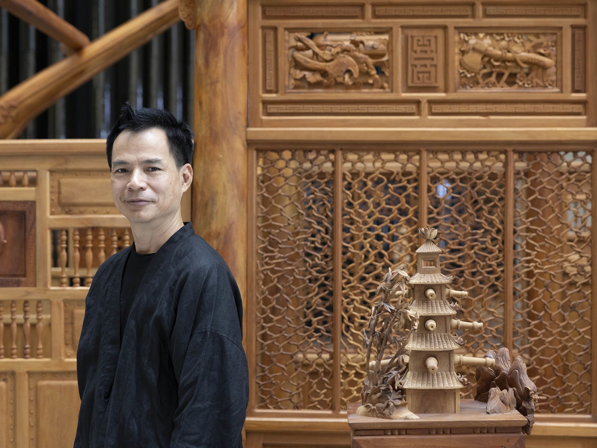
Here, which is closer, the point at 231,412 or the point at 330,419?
the point at 231,412

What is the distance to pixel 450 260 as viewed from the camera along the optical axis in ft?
8.44

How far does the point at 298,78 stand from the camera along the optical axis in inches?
103

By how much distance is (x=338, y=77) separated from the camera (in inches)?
103

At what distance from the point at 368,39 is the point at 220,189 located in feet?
3.20

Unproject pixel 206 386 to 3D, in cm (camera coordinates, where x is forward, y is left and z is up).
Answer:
(126, 20, -36)

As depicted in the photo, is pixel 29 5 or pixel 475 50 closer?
pixel 475 50

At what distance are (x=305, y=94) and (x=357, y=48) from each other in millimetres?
319

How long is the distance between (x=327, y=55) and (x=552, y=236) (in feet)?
4.39

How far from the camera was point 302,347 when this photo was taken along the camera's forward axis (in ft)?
8.93

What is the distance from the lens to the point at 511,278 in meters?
2.56

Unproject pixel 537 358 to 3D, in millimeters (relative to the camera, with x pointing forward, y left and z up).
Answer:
(2628, -1104, -621)

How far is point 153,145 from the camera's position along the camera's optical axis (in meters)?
1.38

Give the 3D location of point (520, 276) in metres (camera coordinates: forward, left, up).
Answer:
(2.62, -1.02, -0.24)

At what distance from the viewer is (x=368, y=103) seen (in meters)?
2.61

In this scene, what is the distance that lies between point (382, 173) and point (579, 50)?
3.41 feet

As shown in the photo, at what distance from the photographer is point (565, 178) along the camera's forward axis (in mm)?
2596

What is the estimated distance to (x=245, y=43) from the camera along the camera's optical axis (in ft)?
8.41

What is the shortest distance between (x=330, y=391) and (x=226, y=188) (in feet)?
3.61

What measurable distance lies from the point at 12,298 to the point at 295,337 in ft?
4.34

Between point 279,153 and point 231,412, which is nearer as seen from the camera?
point 231,412

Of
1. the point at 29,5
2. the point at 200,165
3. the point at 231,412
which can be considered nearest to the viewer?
the point at 231,412

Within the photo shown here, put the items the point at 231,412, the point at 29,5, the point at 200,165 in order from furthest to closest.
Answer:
the point at 29,5, the point at 200,165, the point at 231,412
